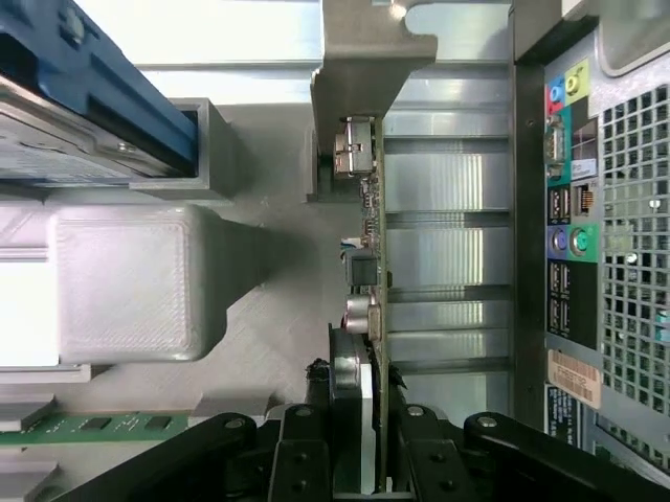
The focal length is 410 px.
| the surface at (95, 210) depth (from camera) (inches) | 2.8 |
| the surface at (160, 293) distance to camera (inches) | 2.8 |
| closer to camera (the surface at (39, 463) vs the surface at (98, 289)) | surface at (98, 289) |
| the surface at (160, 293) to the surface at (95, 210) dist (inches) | 0.7 |
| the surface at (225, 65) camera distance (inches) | 8.4 |
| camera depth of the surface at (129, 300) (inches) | 2.8 |
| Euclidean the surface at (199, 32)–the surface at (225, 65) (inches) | 0.8 |
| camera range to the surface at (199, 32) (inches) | 8.3 |
